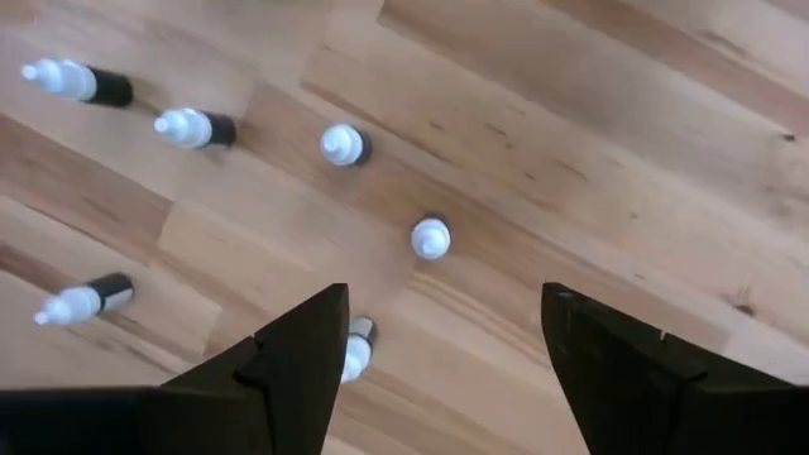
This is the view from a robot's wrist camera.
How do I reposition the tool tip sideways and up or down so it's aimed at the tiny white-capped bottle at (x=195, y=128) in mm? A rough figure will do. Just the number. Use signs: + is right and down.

(-109, -34)

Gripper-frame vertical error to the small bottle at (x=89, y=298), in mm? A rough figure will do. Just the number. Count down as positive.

51

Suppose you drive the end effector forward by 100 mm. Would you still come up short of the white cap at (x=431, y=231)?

No.

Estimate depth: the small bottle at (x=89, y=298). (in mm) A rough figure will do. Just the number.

210

